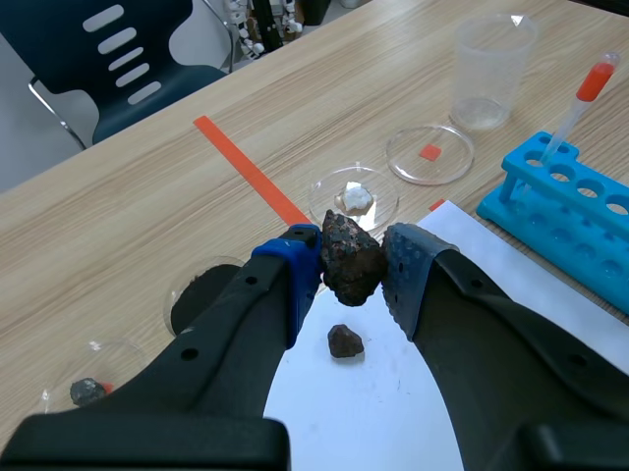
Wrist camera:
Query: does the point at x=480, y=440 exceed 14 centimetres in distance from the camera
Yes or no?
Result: no
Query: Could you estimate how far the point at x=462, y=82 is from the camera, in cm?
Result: It's about 40.7 centimetres away.
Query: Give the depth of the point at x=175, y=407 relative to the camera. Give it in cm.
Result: That's 6.3 centimetres.
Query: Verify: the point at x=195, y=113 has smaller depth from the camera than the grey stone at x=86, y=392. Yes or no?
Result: no
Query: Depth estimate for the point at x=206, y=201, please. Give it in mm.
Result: Its depth is about 429 millimetres.
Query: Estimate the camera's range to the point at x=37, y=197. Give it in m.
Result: Around 0.475 metres.
